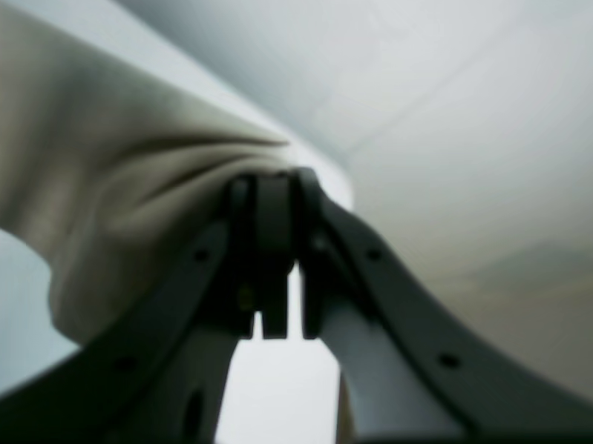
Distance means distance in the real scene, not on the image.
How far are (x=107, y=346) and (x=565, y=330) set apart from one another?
1.542 metres

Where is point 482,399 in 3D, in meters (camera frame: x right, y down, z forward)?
(0.023, 0.022, 0.052)

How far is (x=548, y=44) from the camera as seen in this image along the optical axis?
563 mm

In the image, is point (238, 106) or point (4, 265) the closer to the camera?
point (4, 265)

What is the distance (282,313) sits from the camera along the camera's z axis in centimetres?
9.7

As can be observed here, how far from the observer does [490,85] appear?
0.626 metres

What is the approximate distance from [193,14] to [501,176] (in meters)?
0.633

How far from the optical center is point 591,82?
1.999ft

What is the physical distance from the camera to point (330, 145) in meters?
0.771

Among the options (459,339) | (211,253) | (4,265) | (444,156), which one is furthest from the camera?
(444,156)

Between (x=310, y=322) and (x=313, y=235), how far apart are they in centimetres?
2.3

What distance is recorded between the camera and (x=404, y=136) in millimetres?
734

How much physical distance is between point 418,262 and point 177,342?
1146 millimetres

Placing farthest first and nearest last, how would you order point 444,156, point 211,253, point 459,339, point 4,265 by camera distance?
point 444,156, point 4,265, point 211,253, point 459,339

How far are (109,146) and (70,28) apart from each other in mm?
356

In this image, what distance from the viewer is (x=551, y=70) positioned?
0.597 meters

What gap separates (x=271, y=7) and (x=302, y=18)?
0.045 meters

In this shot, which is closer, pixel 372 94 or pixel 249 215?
pixel 249 215

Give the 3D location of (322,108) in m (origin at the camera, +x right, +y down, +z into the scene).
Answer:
(0.044, -0.194, 0.694)

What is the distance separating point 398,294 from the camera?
0.071 m

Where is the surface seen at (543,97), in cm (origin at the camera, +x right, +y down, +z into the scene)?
(38.6, -19.5, 63.9)

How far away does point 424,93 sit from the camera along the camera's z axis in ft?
2.130

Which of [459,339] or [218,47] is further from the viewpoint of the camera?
[218,47]
